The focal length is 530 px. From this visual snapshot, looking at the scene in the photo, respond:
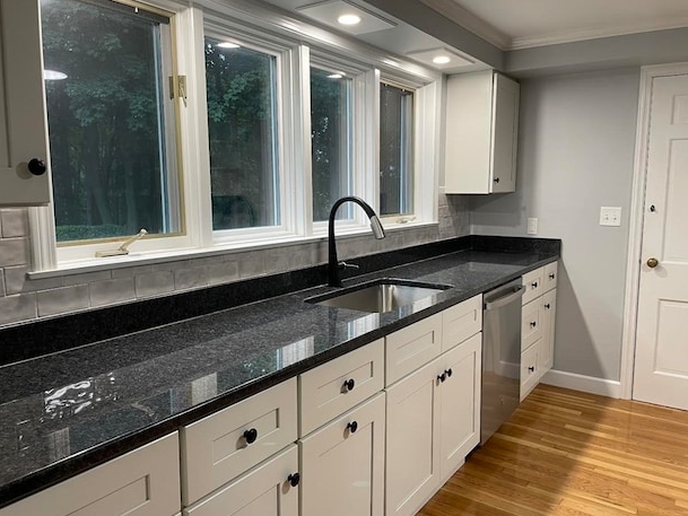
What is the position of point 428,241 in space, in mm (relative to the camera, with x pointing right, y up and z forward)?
(552, 110, 3460)

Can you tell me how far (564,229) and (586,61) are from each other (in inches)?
42.7

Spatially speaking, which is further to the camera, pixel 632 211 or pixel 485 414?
pixel 632 211

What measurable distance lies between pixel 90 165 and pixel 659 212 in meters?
3.18

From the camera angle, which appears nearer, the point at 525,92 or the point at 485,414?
the point at 485,414

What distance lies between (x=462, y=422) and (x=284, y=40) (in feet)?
6.24

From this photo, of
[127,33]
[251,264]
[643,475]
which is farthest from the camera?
[643,475]

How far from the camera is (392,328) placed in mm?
1840

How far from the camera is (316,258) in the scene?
2.51 metres

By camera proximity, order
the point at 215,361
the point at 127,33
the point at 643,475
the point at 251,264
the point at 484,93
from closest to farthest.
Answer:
the point at 215,361
the point at 127,33
the point at 251,264
the point at 643,475
the point at 484,93

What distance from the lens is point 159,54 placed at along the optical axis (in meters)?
1.90

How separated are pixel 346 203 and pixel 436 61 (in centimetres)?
99

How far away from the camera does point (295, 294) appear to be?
2310 mm

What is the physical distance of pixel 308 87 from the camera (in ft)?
7.97

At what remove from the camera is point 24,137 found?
1.11m

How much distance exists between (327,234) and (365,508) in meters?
1.28

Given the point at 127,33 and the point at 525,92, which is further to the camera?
the point at 525,92

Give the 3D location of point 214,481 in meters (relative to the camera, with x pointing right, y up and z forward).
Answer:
(-0.30, -0.51, 1.22)

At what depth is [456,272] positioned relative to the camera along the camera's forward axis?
2.90 meters

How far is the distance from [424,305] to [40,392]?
1334 mm

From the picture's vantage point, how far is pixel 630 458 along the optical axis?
272cm

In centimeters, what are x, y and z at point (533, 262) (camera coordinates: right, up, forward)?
(116, -3, 326)

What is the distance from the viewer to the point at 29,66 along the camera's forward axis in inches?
43.7
